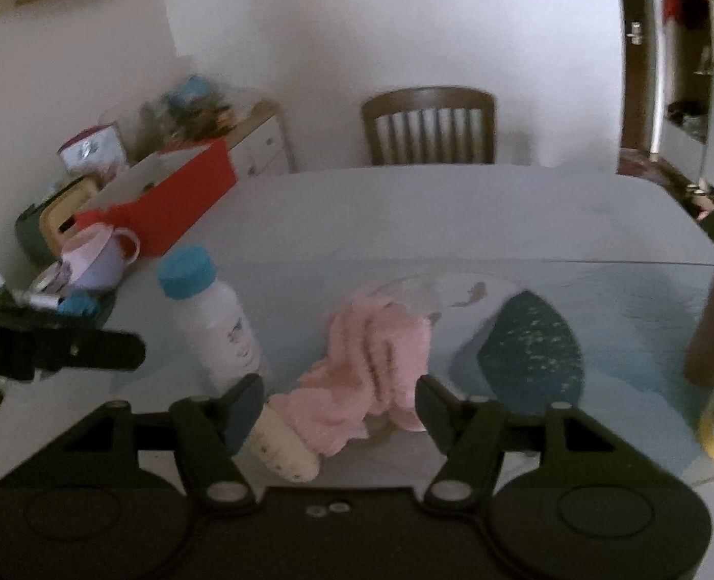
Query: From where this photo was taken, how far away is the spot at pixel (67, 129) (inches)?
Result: It's 27.5 inches away.
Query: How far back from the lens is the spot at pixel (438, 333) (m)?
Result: It's 0.360 metres away.
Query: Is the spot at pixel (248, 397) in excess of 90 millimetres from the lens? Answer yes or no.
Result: Yes.
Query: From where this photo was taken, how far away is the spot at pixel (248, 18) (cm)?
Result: Somewhere near 105.5 centimetres.
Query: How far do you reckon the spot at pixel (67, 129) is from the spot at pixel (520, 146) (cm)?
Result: roughly 145.9 centimetres
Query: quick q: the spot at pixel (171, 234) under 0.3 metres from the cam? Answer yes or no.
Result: No.
